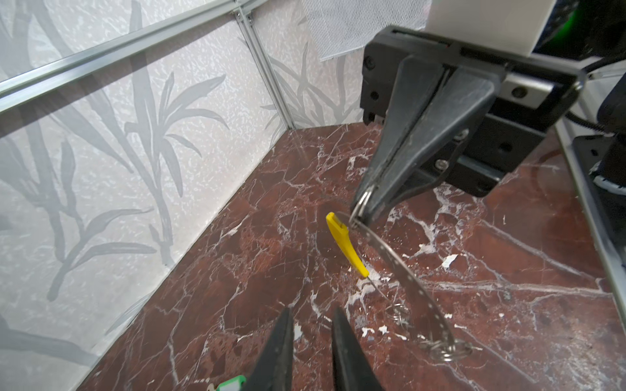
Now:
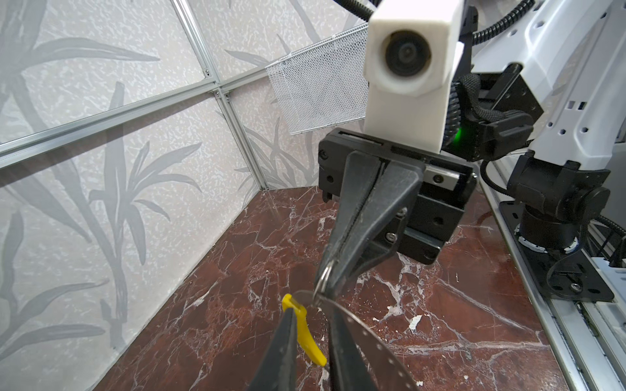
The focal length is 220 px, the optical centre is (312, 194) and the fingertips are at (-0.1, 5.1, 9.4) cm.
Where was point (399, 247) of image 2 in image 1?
[448, 177]
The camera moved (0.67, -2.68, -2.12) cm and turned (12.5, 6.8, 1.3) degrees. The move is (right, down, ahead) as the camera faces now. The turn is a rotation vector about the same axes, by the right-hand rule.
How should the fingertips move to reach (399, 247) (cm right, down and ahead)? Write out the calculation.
Match in image 1: (448, 177)
Lens distortion: small, but non-square pixels can throw off triangulation
Depth by eye ≈ 16.3 cm
Right of the camera ≈ 6.5 cm
Down from the camera ≈ 3.7 cm
Offset = (right, down, depth) − fingertips = (6.5, 3.7, 16.3) − (-0.1, 5.1, 9.4) = (6.6, -1.4, 6.9) cm
Is that point where the fingertips would close? no
